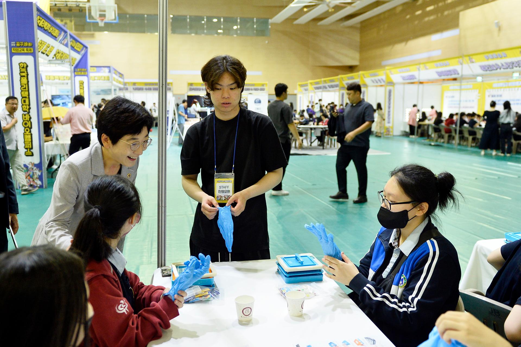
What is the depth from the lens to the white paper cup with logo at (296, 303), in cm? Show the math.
Edges: (295, 290), (295, 316)
Real size across the view ~ 8.5 cm
Apparent size = 316 - 290 = 26 px
Focal length ~ 410 px
Depth = focal length * real size / apparent size = 410 * 8.5 / 26 = 134.0 cm
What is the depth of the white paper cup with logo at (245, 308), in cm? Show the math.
Edges: (244, 295), (244, 322)
Real size across the view ~ 8.6 cm
Apparent size = 322 - 295 = 27 px
Depth = focal length * real size / apparent size = 410 * 8.6 / 27 = 130.6 cm
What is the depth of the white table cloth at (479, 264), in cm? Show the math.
Edges: (504, 238), (460, 290)
Real size across the view ~ 35.9 cm
Apparent size = sqrt((504 - 460)**2 + (290 - 238)**2) = 68 px
Depth = focal length * real size / apparent size = 410 * 35.9 / 68 = 216.5 cm
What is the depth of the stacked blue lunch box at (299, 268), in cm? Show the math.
Edges: (277, 270), (321, 266)
Real size across the view ~ 18.0 cm
Apparent size = sqrt((321 - 277)**2 + (270 - 266)**2) = 44 px
Depth = focal length * real size / apparent size = 410 * 18.0 / 44 = 167.7 cm
